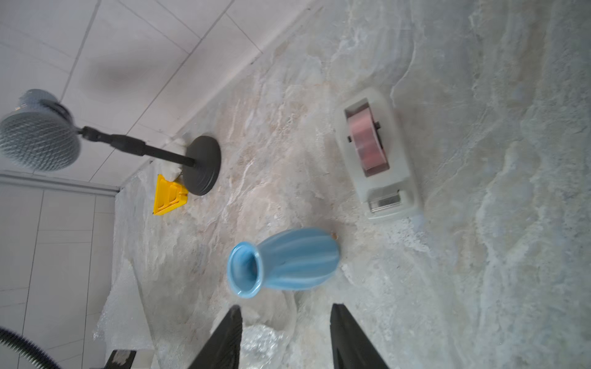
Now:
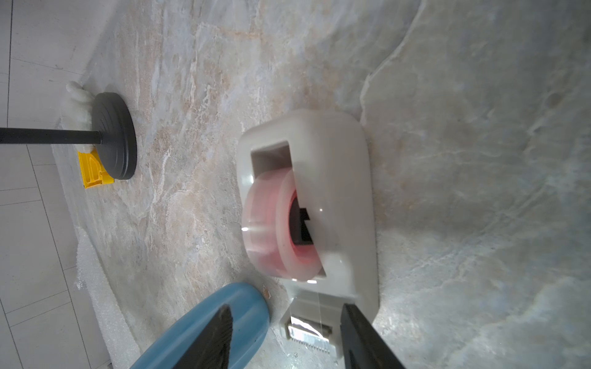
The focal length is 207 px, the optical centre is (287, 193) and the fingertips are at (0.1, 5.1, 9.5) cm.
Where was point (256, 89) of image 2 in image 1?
[326, 107]
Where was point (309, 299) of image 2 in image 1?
[377, 195]
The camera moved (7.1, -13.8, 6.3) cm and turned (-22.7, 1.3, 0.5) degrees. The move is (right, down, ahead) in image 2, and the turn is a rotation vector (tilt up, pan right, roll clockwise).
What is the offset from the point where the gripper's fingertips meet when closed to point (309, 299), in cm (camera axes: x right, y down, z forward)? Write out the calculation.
Same point in image 1: (377, 195)
Lens distortion: small
Without the rotation = (377, 195) rotated by (22.7, -1.3, -0.5) degrees = (378, 108)
Disparity in y = 108 - 299 = -191 px
Pixels from centre = 108 - 193 = -85 px
Depth = (focal length * move down - pixels from centre * move ahead) / disparity = (207 * (-13.8) - (-85) * 6.3) / (-191) = (-2856.6 - (-535.5)) / (-191) = -2321.1 / (-191) = 12.2 cm
Right of the camera: about 1.3 cm
Down from the camera: about 5.7 cm
From the fingertips = (right, down, depth) - fingertips = (1.3, 5.7, 12.2) - (0.1, 5.1, 9.5) = (1.2, 0.6, 2.7) cm
Between the fingers? no
